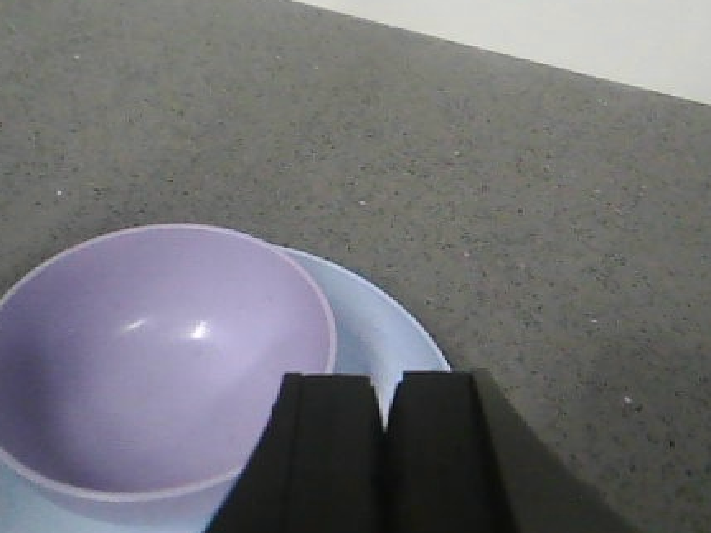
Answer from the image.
which one closer to camera, the point at (20,319) or the point at (546,243)?
(1) the point at (546,243) (2) the point at (20,319)
(2)
Depth of the point at (545,17) minus depth of the point at (447,188)?
(1) 5 cm (2) 9 cm
(2)
How far is the point at (596,73) to the point at (710,316)?
(1) 24 cm (2) 45 cm
(1)
